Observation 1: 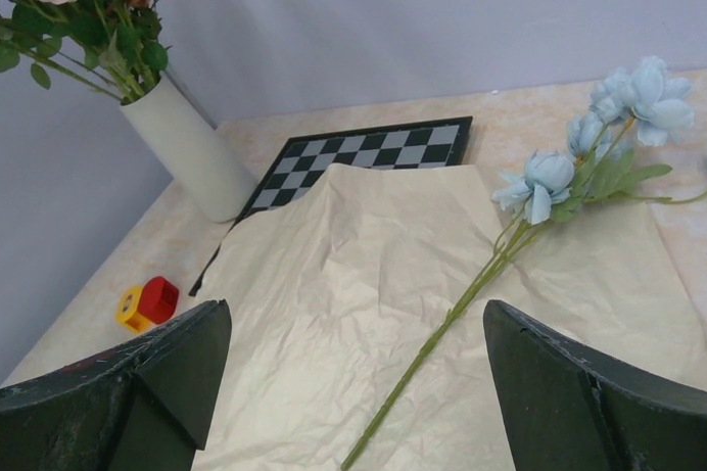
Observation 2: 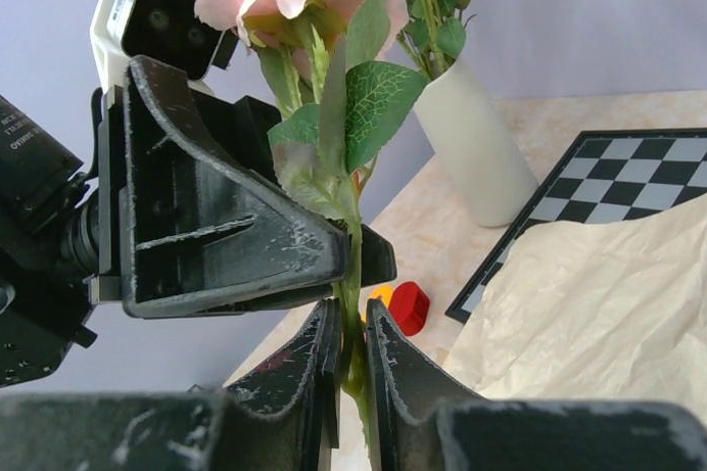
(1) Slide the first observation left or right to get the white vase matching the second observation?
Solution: right
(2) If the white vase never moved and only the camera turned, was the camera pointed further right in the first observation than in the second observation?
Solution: yes
